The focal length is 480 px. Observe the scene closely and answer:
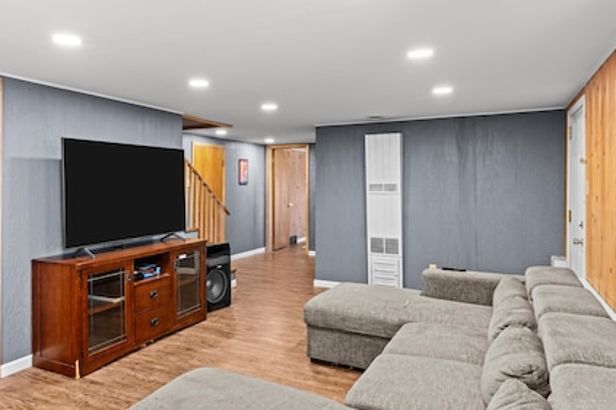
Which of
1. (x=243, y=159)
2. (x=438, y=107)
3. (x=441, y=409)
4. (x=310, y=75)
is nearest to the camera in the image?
(x=441, y=409)

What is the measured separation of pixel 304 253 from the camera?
31.6 ft

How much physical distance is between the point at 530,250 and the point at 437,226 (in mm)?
1001

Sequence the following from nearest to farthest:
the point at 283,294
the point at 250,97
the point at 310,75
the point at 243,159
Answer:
the point at 310,75 < the point at 250,97 < the point at 283,294 < the point at 243,159

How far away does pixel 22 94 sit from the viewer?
3475 mm

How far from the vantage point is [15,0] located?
1.99 meters

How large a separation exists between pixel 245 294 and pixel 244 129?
2.37 m

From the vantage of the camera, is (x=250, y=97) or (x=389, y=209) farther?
(x=389, y=209)

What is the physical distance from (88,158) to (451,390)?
121 inches

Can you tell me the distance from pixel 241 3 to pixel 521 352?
192 centimetres

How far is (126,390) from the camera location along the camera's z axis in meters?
3.24

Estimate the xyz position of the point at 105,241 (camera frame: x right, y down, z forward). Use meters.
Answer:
(-1.75, 0.32, 3.98)

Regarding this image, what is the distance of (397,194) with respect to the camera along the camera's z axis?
609 centimetres

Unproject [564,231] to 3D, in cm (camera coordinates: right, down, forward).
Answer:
(271, 27, 552)

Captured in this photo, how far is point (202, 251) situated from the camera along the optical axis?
495cm

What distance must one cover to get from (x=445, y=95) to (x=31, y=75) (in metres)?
3.54

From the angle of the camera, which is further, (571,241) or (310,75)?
(571,241)

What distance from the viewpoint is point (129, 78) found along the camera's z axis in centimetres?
354

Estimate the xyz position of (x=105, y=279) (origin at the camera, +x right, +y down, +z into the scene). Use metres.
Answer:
(-1.61, 0.59, 3.66)

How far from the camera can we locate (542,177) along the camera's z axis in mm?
5594

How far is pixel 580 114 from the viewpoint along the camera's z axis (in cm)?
468

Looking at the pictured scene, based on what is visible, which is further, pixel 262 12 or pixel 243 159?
pixel 243 159

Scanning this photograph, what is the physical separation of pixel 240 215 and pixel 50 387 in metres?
5.83
